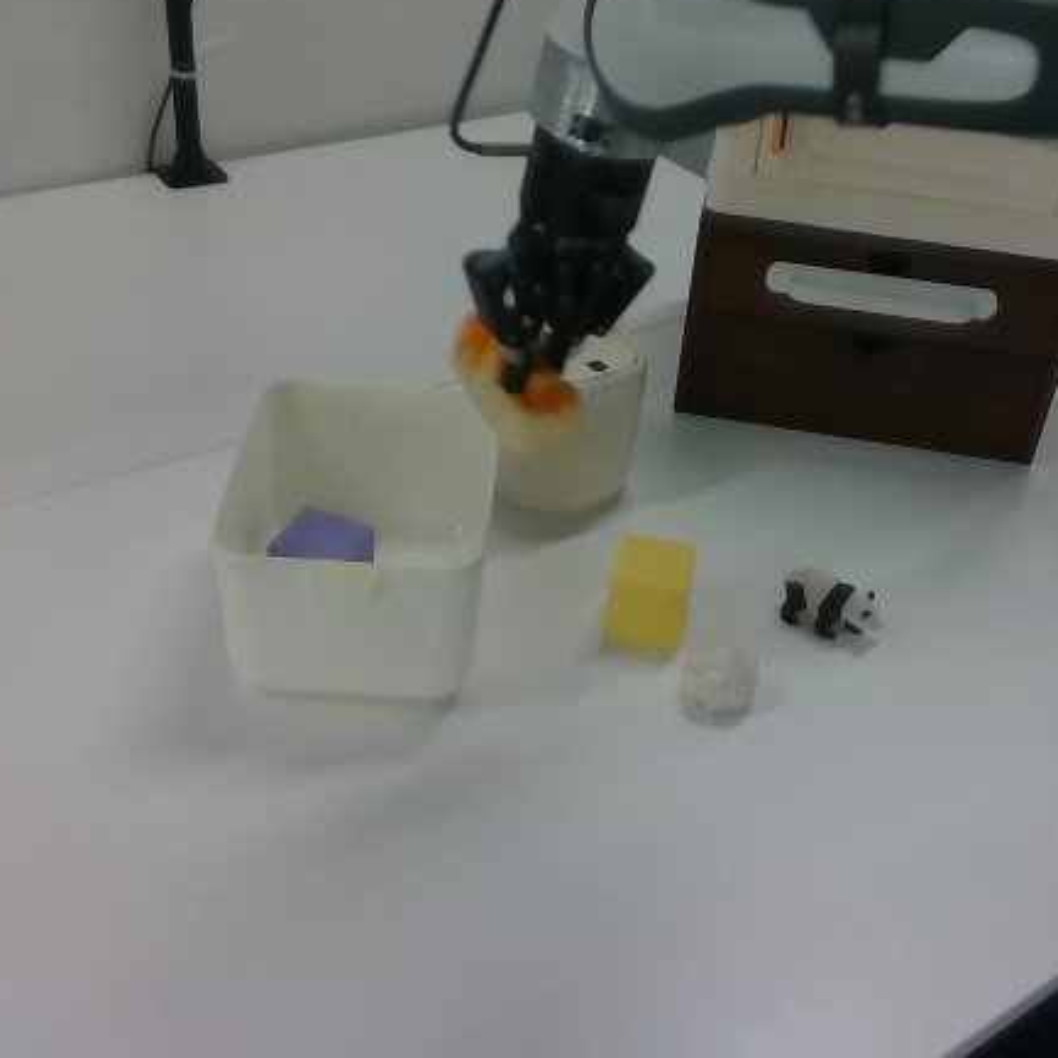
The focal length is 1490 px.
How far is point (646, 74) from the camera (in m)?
0.693
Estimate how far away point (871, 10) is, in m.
0.645
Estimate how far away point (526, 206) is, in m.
0.880
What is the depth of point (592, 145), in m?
0.834
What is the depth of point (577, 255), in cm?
90.6
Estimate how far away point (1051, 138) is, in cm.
64.1
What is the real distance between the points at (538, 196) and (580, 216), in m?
0.028
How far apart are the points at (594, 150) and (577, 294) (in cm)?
10.6
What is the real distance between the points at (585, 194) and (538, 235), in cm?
4.2
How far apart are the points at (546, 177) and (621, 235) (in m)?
0.057
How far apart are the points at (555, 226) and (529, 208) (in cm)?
2.1
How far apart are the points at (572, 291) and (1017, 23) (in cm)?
36.4
